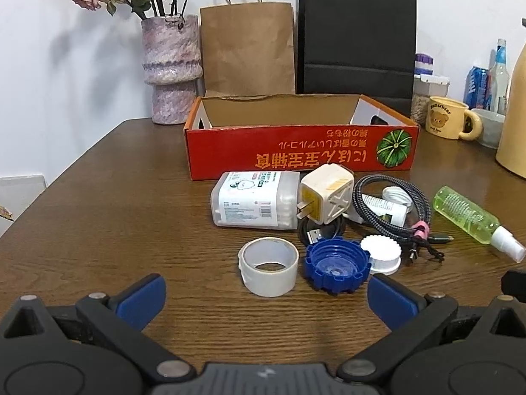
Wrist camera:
**To keep the white cap at x=381, y=254 in view, which half of the photo should you cover, the right or left? Return JSON.**
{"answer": "left"}

**Asked which side of the bear mug at x=450, y=118 the cream plug adapter at x=327, y=194 is on, which answer would be the truth, right or left? Return JSON.**
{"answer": "left"}

**Does the green spray bottle at x=473, y=217 come before or after the image centre in a left-to-right scan? Return JSON.**
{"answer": "after"}

**Which way should the bear mug at x=450, y=118 slide to get closer to the centre of the photo, left or right? Return JSON.**
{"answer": "left"}

